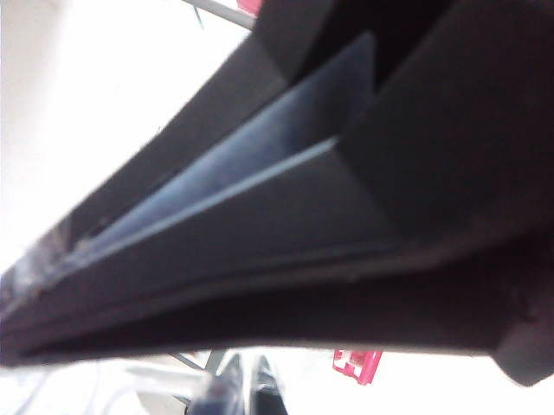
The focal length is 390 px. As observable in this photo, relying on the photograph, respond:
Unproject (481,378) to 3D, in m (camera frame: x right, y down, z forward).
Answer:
(0.495, 0.426, 0.991)

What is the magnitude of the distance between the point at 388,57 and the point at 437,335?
0.155 feet

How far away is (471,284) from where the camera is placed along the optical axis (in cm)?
7.0

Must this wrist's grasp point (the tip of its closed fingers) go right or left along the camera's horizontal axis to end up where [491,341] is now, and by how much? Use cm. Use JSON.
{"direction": "right", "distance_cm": 4.6}

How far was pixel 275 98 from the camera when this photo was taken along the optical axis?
5.8cm

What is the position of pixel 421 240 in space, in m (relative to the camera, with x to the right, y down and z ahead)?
(0.014, 0.003, 0.039)

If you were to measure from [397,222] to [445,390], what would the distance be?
3.469 ft

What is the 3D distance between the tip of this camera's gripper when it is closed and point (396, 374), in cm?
93.9

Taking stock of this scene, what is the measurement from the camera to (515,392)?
0.993 metres

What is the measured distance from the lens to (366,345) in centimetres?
6.3

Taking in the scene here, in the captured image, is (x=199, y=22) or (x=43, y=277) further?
(x=199, y=22)

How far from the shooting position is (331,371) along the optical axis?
2.256ft

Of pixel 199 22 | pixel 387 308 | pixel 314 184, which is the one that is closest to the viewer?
pixel 314 184

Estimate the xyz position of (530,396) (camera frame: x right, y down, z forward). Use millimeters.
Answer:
(624, 477, 996)

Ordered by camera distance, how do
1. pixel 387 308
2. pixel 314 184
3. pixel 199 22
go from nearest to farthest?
pixel 314 184 < pixel 387 308 < pixel 199 22

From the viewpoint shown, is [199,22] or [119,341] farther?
[199,22]

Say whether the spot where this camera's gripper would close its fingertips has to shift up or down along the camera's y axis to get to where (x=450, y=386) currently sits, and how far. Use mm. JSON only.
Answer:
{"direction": "down", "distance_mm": 388}

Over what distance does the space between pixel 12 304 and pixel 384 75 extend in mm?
62

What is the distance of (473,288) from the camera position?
7.0 centimetres

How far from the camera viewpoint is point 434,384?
93.6 centimetres

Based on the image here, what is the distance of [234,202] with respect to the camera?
0.046 m

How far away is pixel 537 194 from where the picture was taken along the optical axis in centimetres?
3.5

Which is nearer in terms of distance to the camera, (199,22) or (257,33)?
(257,33)

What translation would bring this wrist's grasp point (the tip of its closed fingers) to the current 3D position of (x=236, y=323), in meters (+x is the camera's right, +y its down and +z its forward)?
(0.002, -0.021, -0.038)
